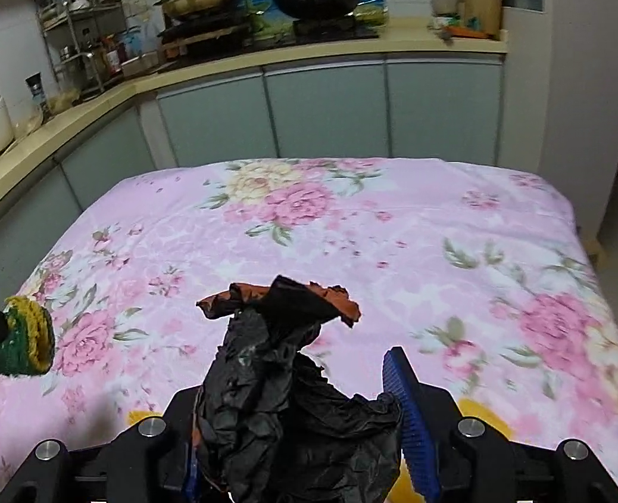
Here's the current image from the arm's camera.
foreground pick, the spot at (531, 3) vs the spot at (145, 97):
the spot at (531, 3)
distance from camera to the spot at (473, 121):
105.8cm
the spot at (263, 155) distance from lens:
117.9cm
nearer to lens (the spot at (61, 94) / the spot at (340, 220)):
the spot at (340, 220)
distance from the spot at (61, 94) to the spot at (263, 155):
81.4cm
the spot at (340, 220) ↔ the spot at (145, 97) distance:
100.5cm
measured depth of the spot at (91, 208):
48.3cm
